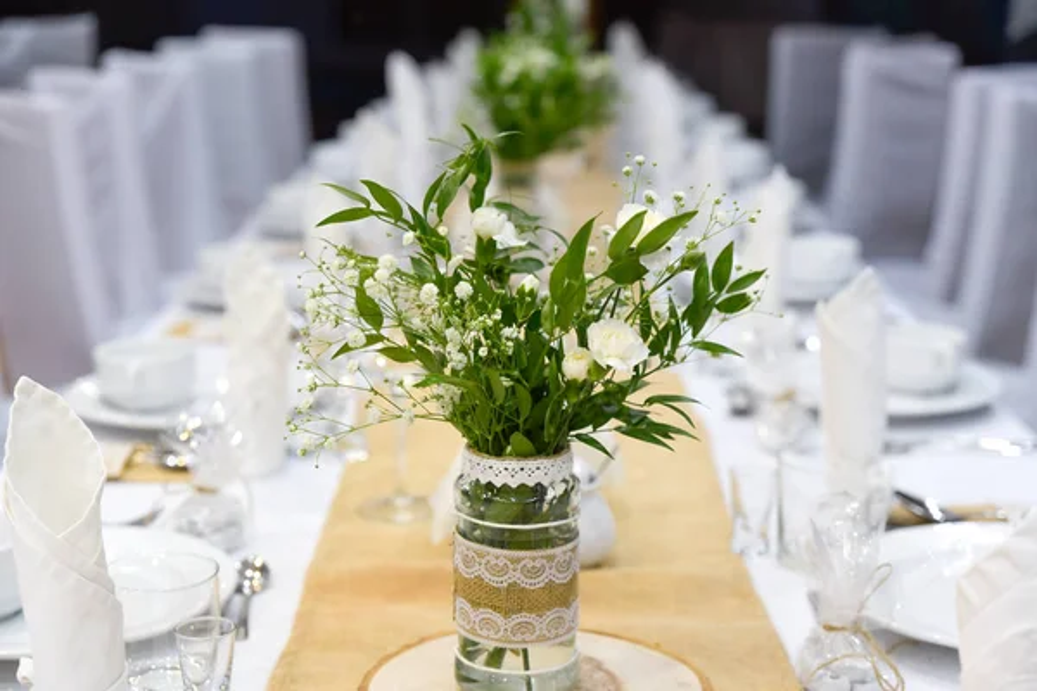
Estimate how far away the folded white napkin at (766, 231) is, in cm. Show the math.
Edges: (783, 168), (759, 309)
True size ≈ 23.9 cm
Apparent size = √((783 - 759)² + (309 - 168)²) = 143 px
Focal length ≈ 1580 px
Distance from the camera = focal length × true size / apparent size = 1580 × 23.9 / 143 = 264.1 cm
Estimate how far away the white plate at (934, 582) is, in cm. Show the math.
Edges: (964, 522), (935, 645)
True size ≈ 12.8 cm
Apparent size = √((964 - 935)² + (645 - 522)²) = 126 px
Distance from the camera = focal length × true size / apparent size = 1580 × 12.8 / 126 = 160.5 cm
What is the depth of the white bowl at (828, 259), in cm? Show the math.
Edges: (787, 256), (861, 256)
True size ≈ 14.5 cm
Apparent size = 861 - 787 = 74 px
Distance from the camera = focal length × true size / apparent size = 1580 × 14.5 / 74 = 309.6 cm
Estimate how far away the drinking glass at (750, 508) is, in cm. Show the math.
Edges: (751, 461), (751, 554)
True size ≈ 11.0 cm
Apparent size = 554 - 461 = 93 px
Distance from the camera = focal length × true size / apparent size = 1580 × 11.0 / 93 = 186.9 cm
